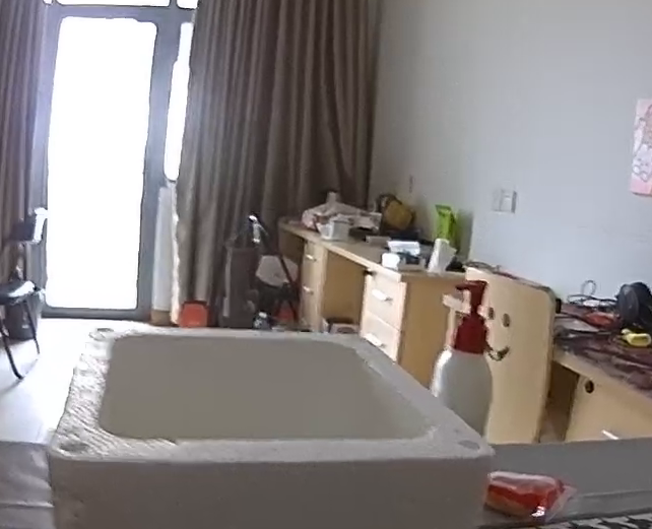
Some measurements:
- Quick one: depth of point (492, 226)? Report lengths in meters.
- 2.548 m
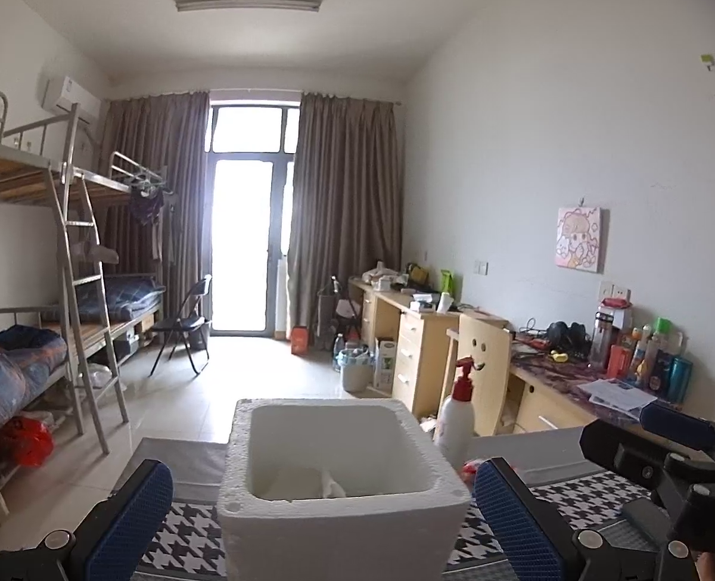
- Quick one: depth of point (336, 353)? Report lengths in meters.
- 3.037 m
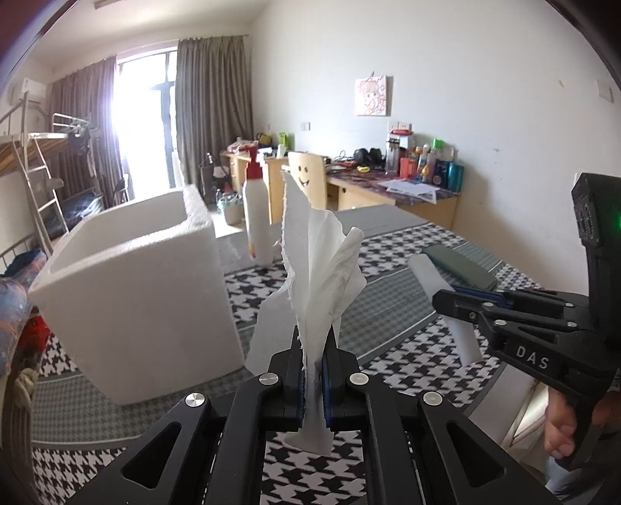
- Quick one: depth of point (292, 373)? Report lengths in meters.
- 0.084 m
